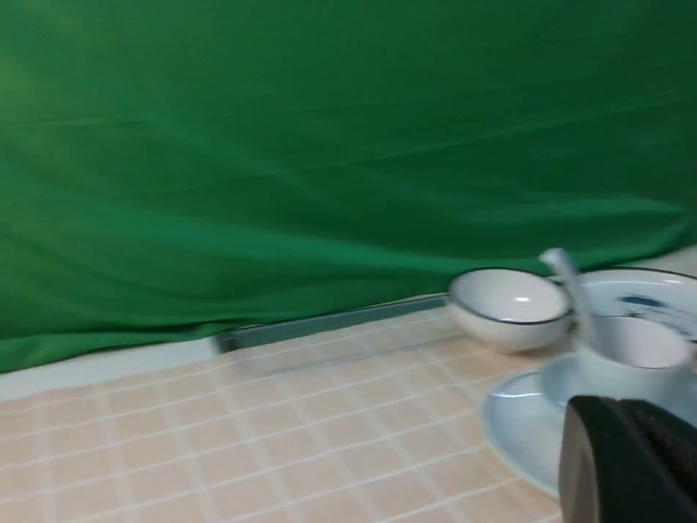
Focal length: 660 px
The surface at x=186, y=443 is how far from the surface at x=487, y=40?
I get 47.6cm.

What's the extra depth of the surface at x=684, y=284 beyond the surface at x=119, y=35?
The surface at x=684, y=284 is 17.6cm farther back.

Quick one: depth of the surface at x=487, y=40?
About 66.9cm from the camera.

How far is the surface at x=634, y=259 from me, looking through this camera?
I'd say 83.8cm.

depth from camera for the surface at x=165, y=96
It's 57.5cm away.

Determine whether the surface at x=64, y=145 is positioned farther from the camera than the surface at x=186, y=443. Answer yes or no.
Yes

How far are the surface at x=165, y=96 and the surface at x=119, y=35 from each other?
About 5.8cm, straight-line.

